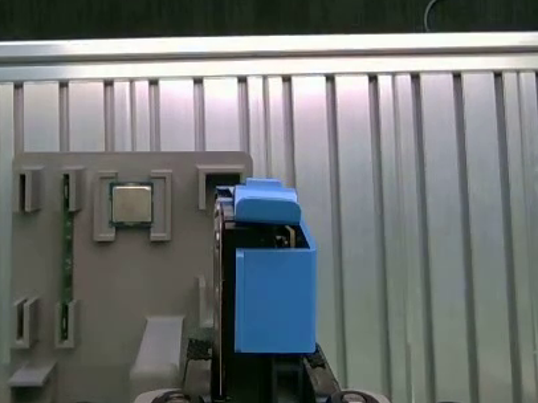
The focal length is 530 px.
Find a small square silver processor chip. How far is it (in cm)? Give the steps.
Pixel: (129, 196)
Edges: (111, 204), (151, 204)
Size in the image = 151 - 111 = 40 px
Actual size ≈ 3.3 cm
Distance = focal length · actual size / size in the image = 530 · 3.3 / 40 = 43.7 cm
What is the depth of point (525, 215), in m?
0.473
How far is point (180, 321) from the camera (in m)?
0.433
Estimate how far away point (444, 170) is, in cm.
47.3
